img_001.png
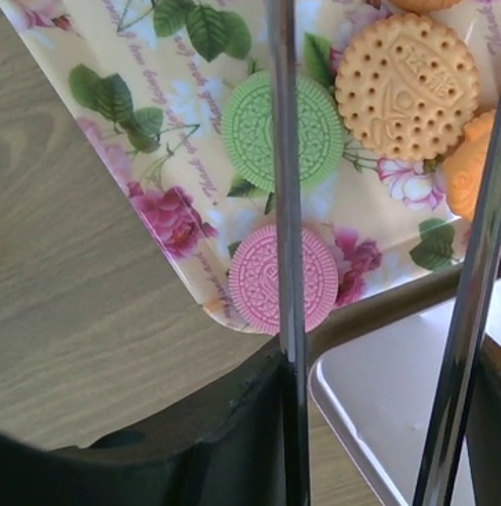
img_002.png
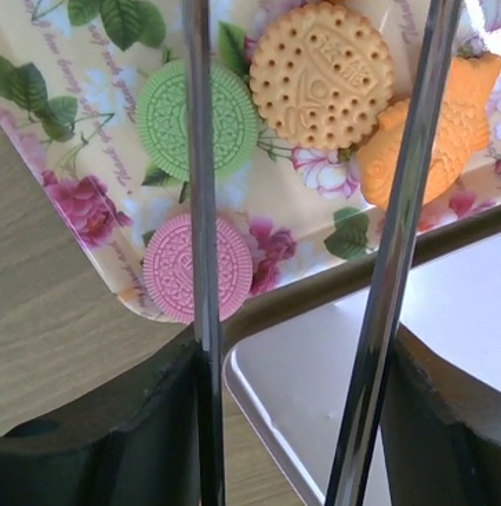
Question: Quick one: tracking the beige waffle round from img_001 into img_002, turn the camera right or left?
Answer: left

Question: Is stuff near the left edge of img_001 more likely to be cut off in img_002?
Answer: yes

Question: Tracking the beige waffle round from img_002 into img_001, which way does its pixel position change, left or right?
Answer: right

